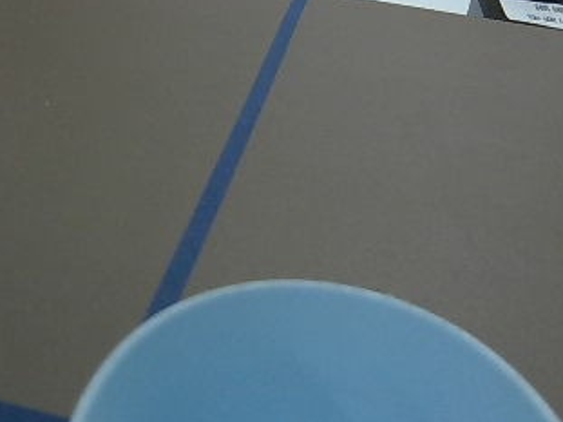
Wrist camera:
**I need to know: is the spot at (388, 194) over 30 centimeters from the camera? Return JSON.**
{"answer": true}

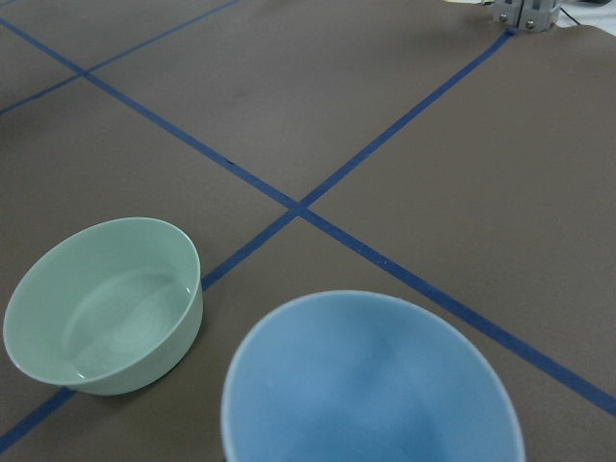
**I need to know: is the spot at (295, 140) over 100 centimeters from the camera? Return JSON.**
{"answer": false}

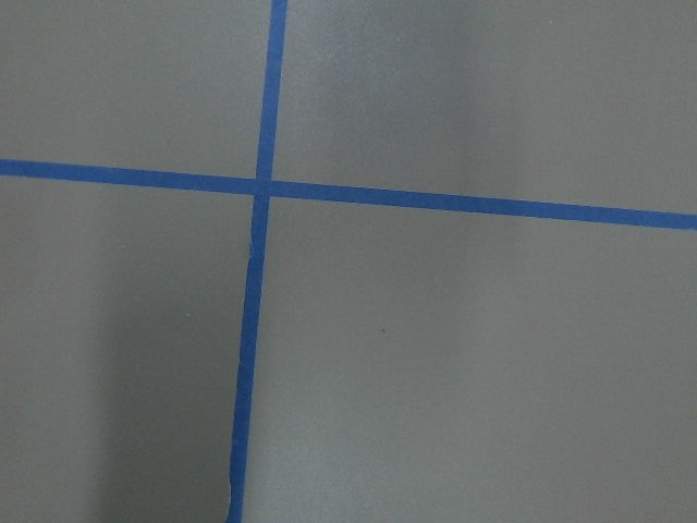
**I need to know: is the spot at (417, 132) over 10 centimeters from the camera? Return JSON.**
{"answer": true}

